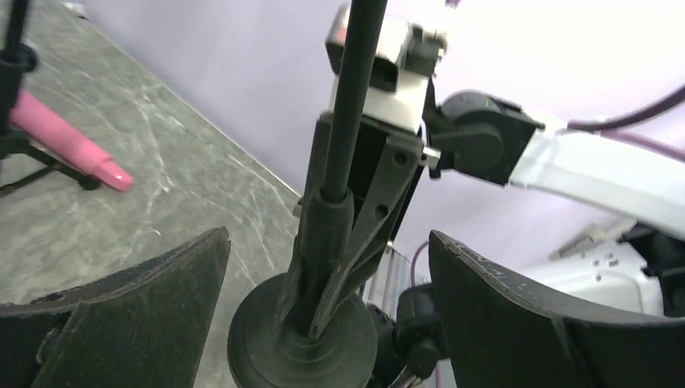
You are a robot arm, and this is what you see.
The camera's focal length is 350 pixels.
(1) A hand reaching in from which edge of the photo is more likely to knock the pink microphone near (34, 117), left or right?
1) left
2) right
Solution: 1
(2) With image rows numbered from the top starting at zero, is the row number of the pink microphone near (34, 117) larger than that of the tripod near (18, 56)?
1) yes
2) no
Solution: 1
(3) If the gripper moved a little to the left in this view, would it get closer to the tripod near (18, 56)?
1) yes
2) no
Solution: 1
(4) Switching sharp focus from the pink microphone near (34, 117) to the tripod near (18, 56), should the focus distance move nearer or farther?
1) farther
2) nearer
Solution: 2
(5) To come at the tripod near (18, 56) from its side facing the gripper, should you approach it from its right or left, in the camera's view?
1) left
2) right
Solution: 2
